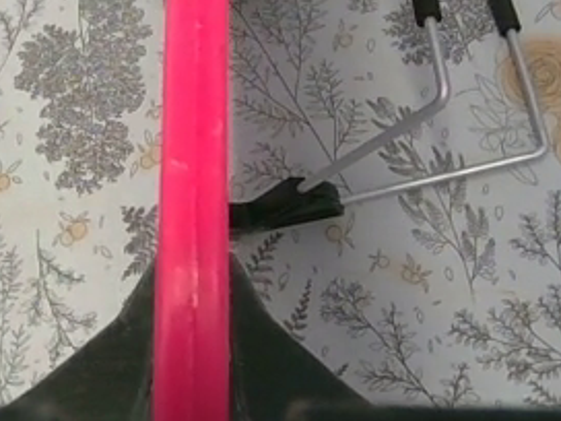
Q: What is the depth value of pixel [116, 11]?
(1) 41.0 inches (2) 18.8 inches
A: (2) 18.8 inches
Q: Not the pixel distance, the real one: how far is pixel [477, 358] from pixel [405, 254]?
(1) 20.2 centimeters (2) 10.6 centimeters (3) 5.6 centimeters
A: (3) 5.6 centimeters
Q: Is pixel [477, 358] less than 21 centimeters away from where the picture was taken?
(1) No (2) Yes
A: (1) No
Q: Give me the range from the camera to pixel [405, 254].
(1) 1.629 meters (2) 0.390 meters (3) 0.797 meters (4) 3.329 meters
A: (2) 0.390 meters
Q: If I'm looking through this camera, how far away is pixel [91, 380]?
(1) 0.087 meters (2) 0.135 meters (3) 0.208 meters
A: (1) 0.087 meters
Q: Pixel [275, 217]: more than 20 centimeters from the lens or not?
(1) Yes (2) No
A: (1) Yes
